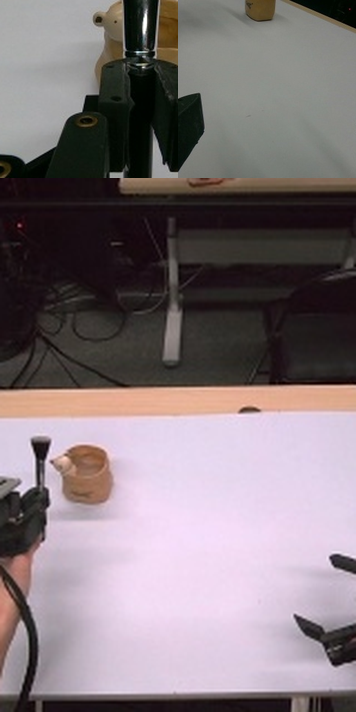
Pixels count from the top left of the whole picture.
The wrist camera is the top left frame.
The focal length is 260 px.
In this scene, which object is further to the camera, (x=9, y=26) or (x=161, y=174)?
(x=9, y=26)

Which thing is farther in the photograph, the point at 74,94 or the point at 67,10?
the point at 67,10

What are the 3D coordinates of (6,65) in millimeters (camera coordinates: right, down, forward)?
(-82, -24, 273)

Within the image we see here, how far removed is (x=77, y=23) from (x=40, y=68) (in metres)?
0.08

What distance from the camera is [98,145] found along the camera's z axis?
2.51 inches

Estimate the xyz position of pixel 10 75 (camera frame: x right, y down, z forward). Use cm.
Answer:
(-7.5, -1.3, 26.3)

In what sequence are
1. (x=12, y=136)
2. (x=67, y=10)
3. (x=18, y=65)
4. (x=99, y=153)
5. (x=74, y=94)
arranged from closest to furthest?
(x=99, y=153)
(x=12, y=136)
(x=74, y=94)
(x=18, y=65)
(x=67, y=10)

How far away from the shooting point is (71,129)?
0.07 m

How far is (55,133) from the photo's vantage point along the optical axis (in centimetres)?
22.1

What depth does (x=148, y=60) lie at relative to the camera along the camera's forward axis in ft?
0.32

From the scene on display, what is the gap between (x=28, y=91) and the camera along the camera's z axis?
25.0 centimetres

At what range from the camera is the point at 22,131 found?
223 mm

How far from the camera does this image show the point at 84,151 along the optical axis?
62mm

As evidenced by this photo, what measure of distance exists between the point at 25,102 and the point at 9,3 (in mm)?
165

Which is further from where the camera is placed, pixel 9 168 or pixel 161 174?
pixel 161 174

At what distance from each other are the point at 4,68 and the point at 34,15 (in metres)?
0.09

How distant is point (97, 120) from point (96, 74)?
17.1cm

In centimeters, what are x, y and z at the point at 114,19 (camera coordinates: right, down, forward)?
(1.6, -4.5, 16.5)

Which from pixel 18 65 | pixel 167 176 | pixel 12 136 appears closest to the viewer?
pixel 167 176

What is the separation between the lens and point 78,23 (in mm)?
313

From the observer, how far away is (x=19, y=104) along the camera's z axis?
24.0 cm

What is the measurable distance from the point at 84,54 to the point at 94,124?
0.21m

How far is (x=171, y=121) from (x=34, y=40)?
0.799 feet
